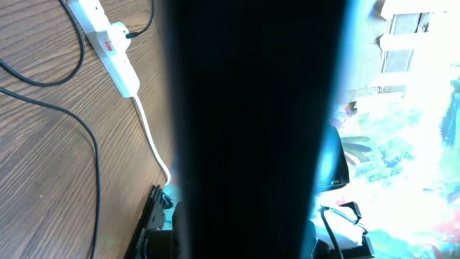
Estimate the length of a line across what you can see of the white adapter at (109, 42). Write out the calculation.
True size: about 7.1 cm
Opposite edges: (96, 51), (128, 32)
Size in the image = sqrt((128 - 96)^2 + (51 - 32)^2) = 37 px
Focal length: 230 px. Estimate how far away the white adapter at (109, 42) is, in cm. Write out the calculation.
Distance = focal length * true size / size in the image = 230 * 7.1 / 37 = 44.1 cm
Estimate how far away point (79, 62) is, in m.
0.40
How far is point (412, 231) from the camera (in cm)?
123.4
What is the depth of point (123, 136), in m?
0.51
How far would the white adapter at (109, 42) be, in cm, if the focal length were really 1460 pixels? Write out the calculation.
Distance = focal length * true size / size in the image = 1460 * 7.1 / 37 = 280.2 cm
